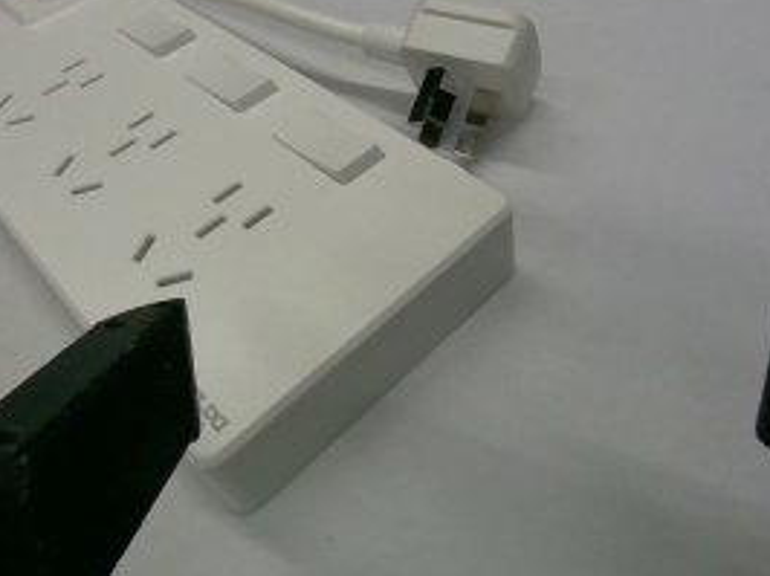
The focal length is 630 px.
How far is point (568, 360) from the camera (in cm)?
14.4
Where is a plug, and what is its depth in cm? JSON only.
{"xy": [467, 53], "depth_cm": 16.9}
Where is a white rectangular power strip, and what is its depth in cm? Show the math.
Location: (183, 178)
Edges: (59, 289), (315, 85)
Span in pixels = √((315 − 59)² + (289 − 85)²) = 327 px
Physical span ≈ 8.3 cm
Distance from the camera = focal length × physical span / span in pixels = 630 × 8.3 / 327 = 16.0 cm
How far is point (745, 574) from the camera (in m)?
0.114
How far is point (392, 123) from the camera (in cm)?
20.4
